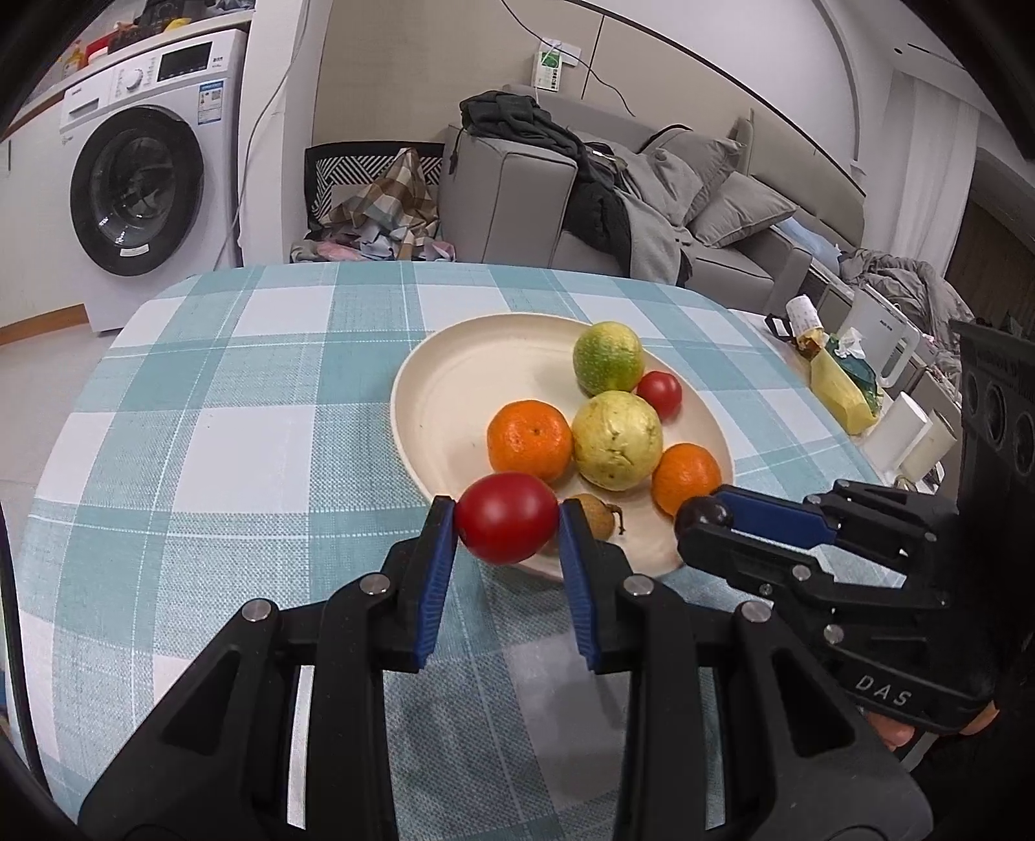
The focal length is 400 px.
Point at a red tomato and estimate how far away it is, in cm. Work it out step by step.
Pixel: (504, 518)
Opposite edges: (467, 547), (546, 484)
Span in pixels = √((546 - 467)² + (547 - 484)²) = 101 px
Real span ≈ 3.0 cm
Distance = focal length · real span / span in pixels = 400 · 3.0 / 101 = 11.9 cm
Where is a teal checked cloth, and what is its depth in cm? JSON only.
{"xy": [224, 462], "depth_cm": 16.8}
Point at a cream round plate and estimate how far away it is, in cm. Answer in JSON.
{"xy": [486, 363], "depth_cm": 25.8}
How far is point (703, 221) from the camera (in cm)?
120.6
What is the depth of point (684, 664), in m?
0.055
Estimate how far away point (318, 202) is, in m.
1.241
